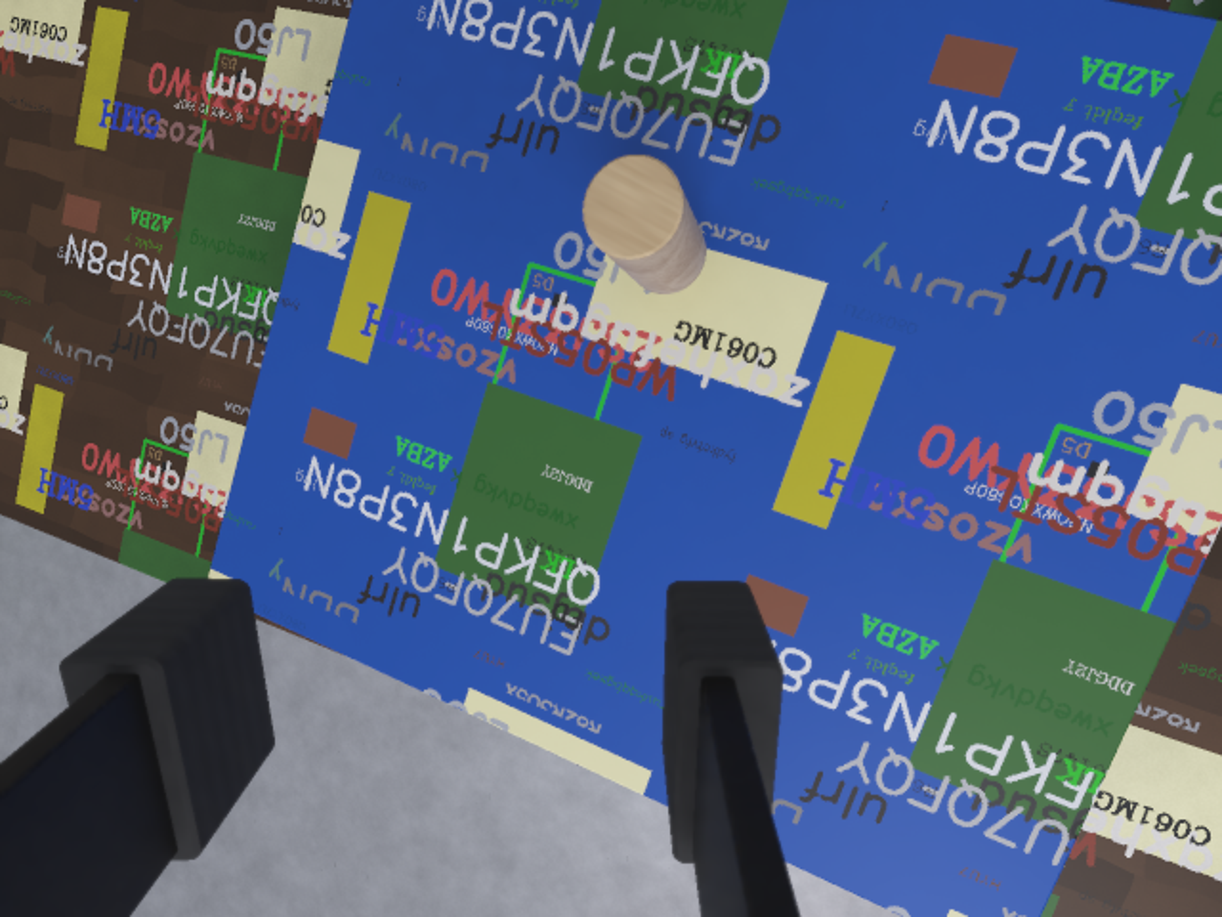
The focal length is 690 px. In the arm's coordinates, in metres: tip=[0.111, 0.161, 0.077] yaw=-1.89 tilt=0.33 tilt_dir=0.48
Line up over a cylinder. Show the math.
Cylinder: pixel (644, 224)
Where the gripper would land: (636, 532)
Error right in the image ≈ 0.010 m
Error up in the image ≈ 0.072 m
Image right, in the arm's axes = (cos(yaw), sin(yaw)) = (cos(-1.89), sin(-1.89)) = (-0.314, -0.949)
Image up, in the arm's axes = (-sin(yaw), cos(yaw)) = (0.949, -0.314)
Move = error right · image right + error up · image up = 0.010 · (-0.314, -0.949) + 0.072 · (0.949, -0.314) = (0.065, -0.032) m
New position = tip + move = (0.111, 0.161) + (0.065, -0.032) = (0.176, 0.129) m
Length of the move = √(0.065² + (-0.032)²) = 0.072 m
Lined up before the move (within 0.02 m)? 0.072 ≥ 0.02, so no
